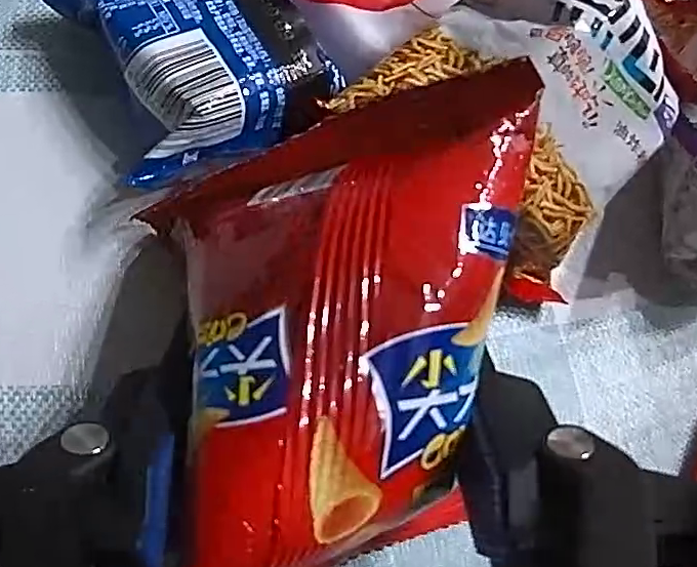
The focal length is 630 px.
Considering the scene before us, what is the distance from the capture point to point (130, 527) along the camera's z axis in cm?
7.2

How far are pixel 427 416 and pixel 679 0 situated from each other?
0.171 meters

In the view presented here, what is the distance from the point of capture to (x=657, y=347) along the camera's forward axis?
0.176 m

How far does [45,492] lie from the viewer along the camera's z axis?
0.070 m

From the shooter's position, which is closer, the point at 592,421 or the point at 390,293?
the point at 390,293

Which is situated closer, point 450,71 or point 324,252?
point 324,252

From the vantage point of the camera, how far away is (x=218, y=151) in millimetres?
131

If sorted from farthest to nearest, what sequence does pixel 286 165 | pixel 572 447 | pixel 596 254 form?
1. pixel 596 254
2. pixel 286 165
3. pixel 572 447

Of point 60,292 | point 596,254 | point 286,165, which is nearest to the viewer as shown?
point 286,165

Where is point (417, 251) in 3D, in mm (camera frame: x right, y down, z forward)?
(10, -4, 90)

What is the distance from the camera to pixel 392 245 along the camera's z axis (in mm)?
90

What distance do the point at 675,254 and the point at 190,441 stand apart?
0.143 meters

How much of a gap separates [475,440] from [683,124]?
13.0cm

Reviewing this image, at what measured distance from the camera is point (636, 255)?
0.187 metres

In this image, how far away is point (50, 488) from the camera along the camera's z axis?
7.1 centimetres

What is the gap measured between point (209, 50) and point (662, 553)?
12.5 centimetres

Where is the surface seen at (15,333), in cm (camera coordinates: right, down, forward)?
(-6.9, 1.3, 12.0)

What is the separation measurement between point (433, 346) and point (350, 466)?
20 millimetres

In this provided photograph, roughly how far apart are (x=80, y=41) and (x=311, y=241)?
4.10 inches

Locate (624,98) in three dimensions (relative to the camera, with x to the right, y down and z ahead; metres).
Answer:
(0.065, -0.040, 0.132)

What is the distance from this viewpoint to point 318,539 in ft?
0.269

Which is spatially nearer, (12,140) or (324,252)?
(324,252)

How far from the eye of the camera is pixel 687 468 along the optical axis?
165 millimetres
